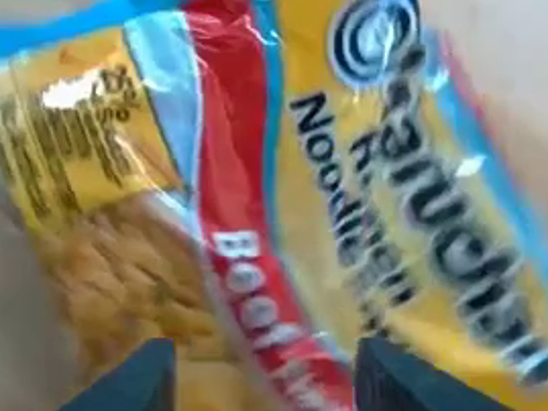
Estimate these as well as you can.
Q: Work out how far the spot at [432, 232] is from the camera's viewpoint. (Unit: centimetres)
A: It's 13.4 centimetres away.
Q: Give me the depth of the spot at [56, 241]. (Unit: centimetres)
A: Roughly 12.7 centimetres from the viewpoint.
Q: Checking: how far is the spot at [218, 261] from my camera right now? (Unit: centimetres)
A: Close to 12.7 centimetres.
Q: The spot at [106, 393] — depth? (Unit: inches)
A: I'd say 3.1 inches.
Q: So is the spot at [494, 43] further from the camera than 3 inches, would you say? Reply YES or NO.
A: YES.
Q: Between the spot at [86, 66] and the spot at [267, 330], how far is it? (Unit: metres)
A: 0.062 metres or so.
